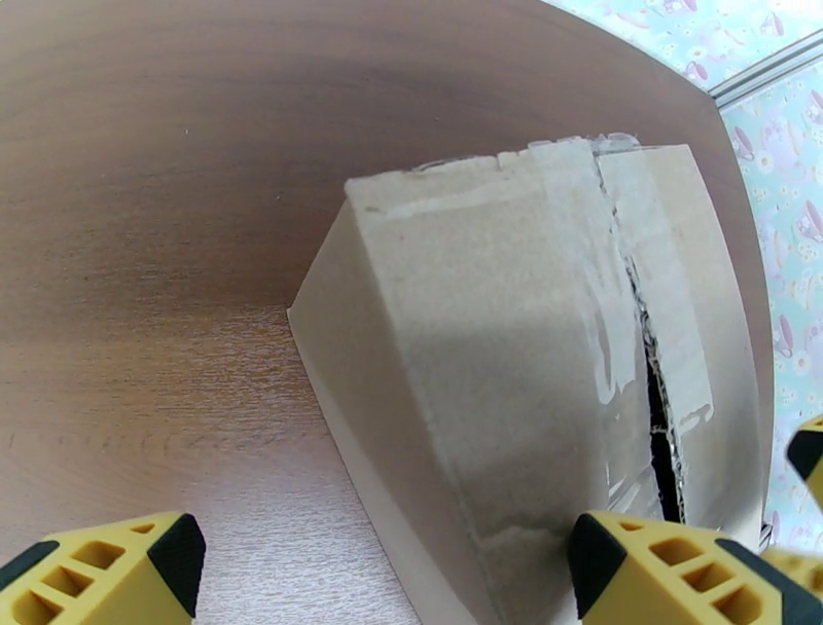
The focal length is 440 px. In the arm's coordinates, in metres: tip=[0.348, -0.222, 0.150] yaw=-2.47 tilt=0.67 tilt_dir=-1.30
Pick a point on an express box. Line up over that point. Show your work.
Express box: at (514, 329)
Where the gripper would land: (313, 444)
Gap right in the picture ≈ 0.018 m
Gap up in the picture ≈ 0.046 m
Picture right, in the arm's axes = (cos(yaw), sin(yaw)) = (cos(-2.47), sin(-2.47)) = (-0.783, -0.622)
Picture up, in the arm's axes = (-sin(yaw), cos(yaw)) = (0.622, -0.783)
Move = gap right × picture right + gap up × picture up = 0.018 × (-0.783, -0.622) + 0.046 × (0.622, -0.783) = (0.015, -0.047) m
Goal = tip + move = (0.348, -0.222) + (0.015, -0.047) = (0.363, -0.269) m
Distance to move = √(0.015² + (-0.047)²) = 0.049 m
Lined up before moving (within 0.02 m)? 0.049 ≥ 0.02, so no
